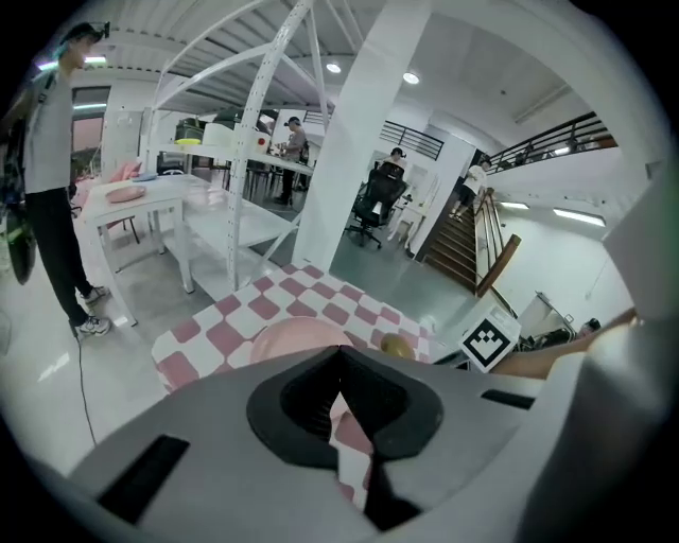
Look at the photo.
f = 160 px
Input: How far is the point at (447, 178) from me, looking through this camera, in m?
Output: 2.111 m
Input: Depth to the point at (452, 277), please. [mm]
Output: 2563 mm
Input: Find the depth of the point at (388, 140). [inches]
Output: 179.6 in
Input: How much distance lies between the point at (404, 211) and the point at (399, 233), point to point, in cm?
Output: 63.3 cm
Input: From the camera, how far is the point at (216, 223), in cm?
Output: 78.0 cm
